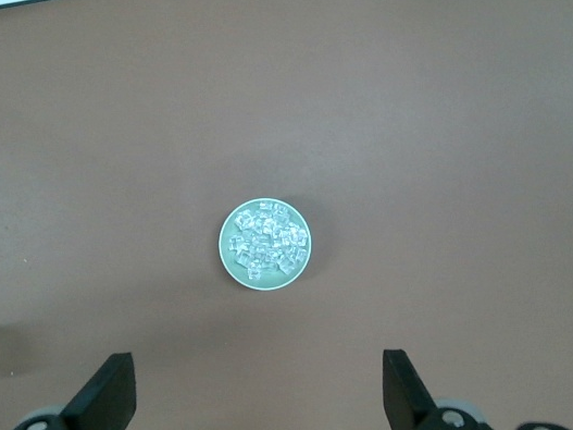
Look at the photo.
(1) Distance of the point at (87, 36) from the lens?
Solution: 0.650 m.
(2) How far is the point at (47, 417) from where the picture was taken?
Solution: 0.110 m.
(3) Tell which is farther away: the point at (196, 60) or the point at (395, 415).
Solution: The point at (196, 60).
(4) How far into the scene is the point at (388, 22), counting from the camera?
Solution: 0.659 m.
